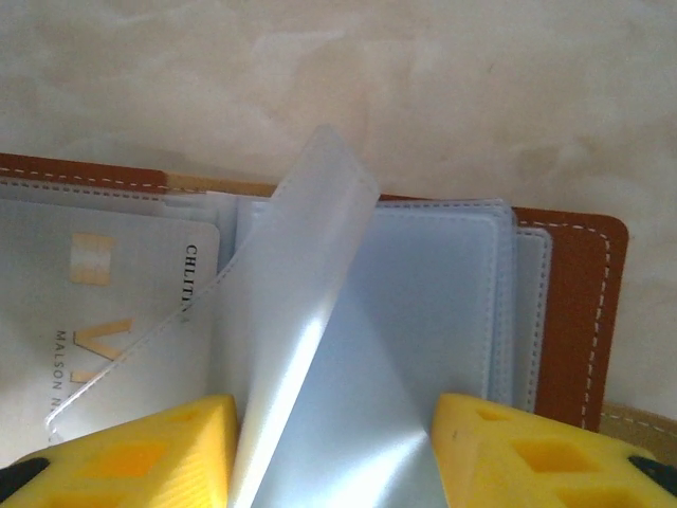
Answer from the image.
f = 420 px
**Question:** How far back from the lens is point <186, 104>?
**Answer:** 10.1 centimetres

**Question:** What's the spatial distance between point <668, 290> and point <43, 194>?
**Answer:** 14.5 centimetres

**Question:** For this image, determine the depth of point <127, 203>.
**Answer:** 9.6 centimetres

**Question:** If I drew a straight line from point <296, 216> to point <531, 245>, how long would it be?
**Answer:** 5.0 centimetres

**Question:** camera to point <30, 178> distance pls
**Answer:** 10.1 centimetres

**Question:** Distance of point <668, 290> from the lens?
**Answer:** 9.1 centimetres

